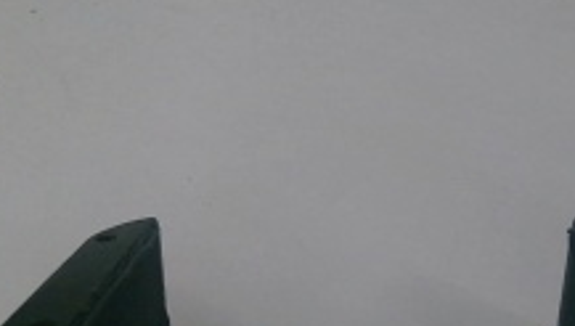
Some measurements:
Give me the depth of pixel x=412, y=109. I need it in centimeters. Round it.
21
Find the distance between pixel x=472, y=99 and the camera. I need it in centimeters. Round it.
21
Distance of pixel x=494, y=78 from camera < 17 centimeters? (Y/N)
N
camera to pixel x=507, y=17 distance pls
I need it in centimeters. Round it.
26
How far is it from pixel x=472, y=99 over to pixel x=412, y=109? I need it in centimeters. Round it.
3
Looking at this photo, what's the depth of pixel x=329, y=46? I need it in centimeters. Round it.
23
